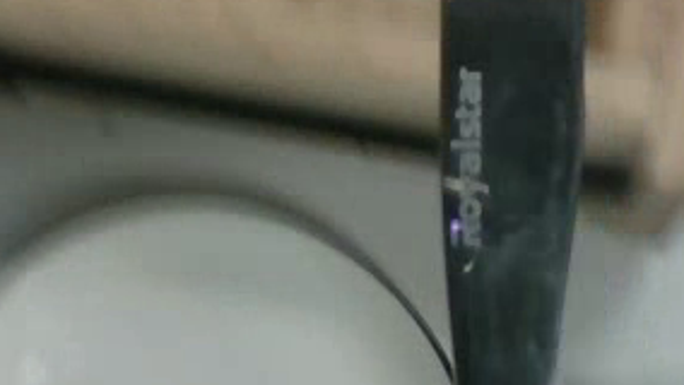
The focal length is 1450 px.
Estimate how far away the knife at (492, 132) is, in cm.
16.2
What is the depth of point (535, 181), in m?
0.167
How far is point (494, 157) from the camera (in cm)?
16.7
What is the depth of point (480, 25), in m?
0.165
